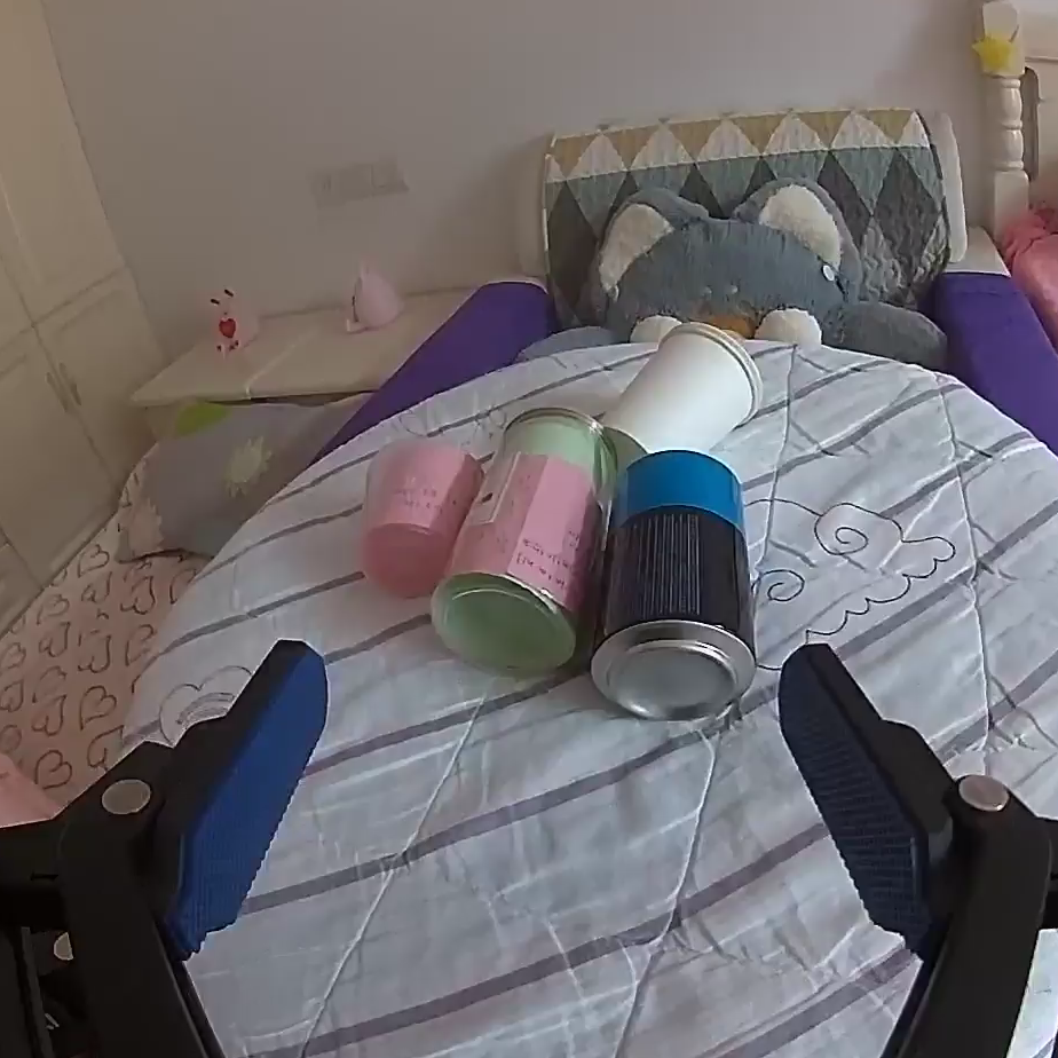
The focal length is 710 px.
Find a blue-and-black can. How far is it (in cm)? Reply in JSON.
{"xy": [673, 648], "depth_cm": 25.0}
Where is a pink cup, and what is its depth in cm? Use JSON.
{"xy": [425, 483], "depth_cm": 37.3}
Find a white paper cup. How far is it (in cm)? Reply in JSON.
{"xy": [699, 385], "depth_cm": 40.1}
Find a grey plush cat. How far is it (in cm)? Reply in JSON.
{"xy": [775, 271], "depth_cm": 92.8}
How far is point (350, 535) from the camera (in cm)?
43.7
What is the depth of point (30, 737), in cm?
91.6
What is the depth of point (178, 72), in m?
1.41
